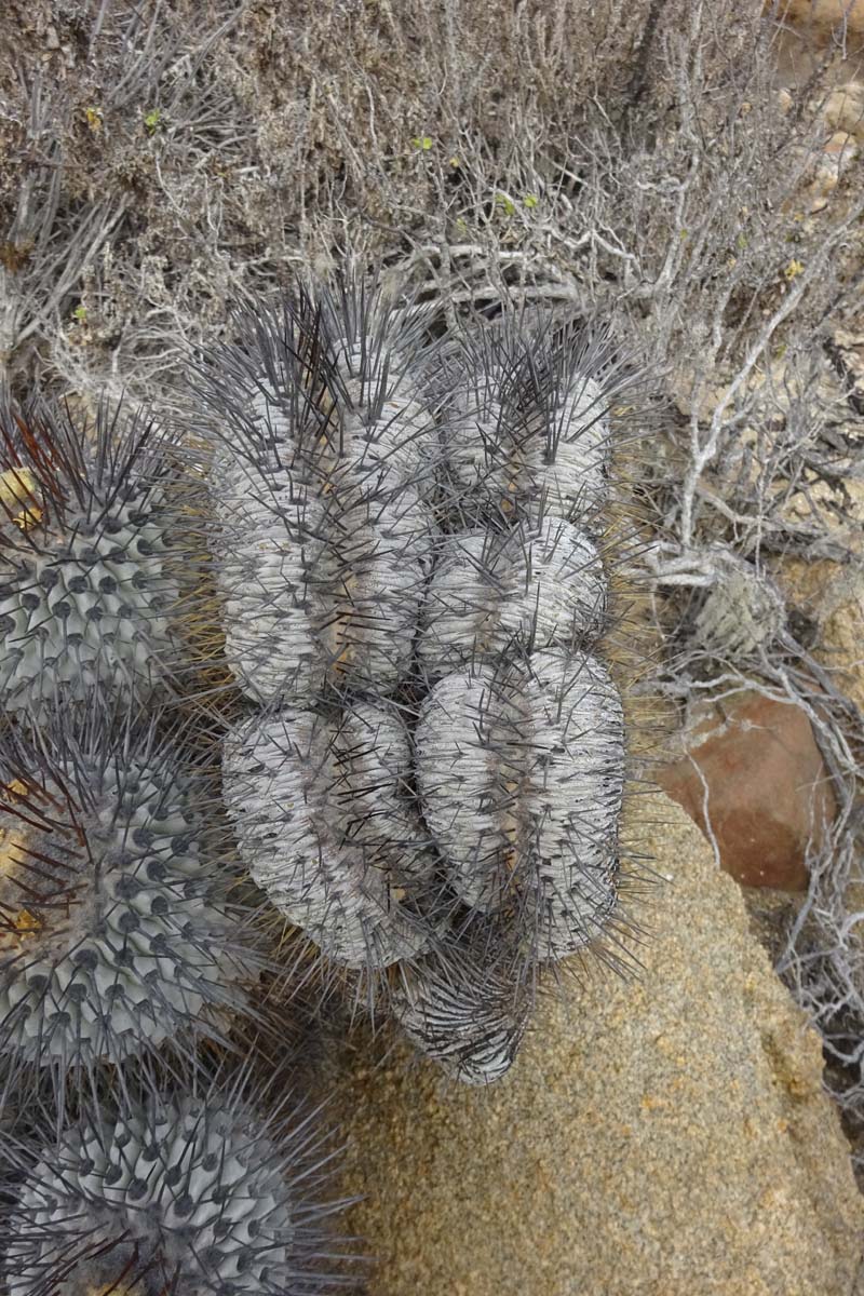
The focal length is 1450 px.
From this photo, how wide is the cylindrical cactus head located at (320, 495)? Tell me briefly. Around 9 cm across.
which is bigger between the cylindrical cactus head located at (320, 495) and the copiapoa cinerea specimen located at (423, 652)
Tell me briefly. In real life, the copiapoa cinerea specimen.
